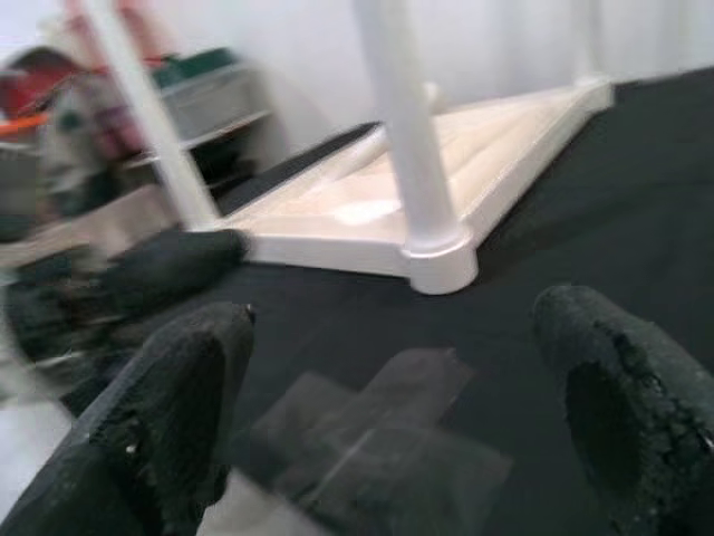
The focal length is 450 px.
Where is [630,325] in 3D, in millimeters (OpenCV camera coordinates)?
(44, 10, 73)

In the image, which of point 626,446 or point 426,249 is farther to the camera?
point 426,249

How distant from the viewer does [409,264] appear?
31.5cm

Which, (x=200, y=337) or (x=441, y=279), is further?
(x=441, y=279)

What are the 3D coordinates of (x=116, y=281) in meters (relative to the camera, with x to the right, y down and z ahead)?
(-0.109, 0.009, 0.205)

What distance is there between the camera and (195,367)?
7.1 cm

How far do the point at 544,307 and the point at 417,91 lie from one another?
209 mm

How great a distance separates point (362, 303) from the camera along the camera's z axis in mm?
329

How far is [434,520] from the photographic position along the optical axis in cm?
17.6

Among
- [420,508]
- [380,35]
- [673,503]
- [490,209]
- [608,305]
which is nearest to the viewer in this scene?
[673,503]

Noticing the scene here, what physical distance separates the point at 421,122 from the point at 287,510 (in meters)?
0.223

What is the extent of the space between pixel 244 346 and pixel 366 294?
24.9cm

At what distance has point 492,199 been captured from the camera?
0.365 meters

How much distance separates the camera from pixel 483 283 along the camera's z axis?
30.1 cm

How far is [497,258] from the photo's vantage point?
32.0 centimetres

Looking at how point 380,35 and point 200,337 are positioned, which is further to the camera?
point 380,35

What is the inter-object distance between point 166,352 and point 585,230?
311 mm

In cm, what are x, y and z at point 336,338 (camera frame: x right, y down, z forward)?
(-1.4, 5.1, 30.3)

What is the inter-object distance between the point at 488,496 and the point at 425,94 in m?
0.219

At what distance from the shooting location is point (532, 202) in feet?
1.237

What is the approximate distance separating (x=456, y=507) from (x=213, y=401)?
5.48 inches

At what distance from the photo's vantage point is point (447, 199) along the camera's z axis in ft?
0.995

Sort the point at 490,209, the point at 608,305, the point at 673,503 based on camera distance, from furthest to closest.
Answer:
the point at 490,209, the point at 608,305, the point at 673,503
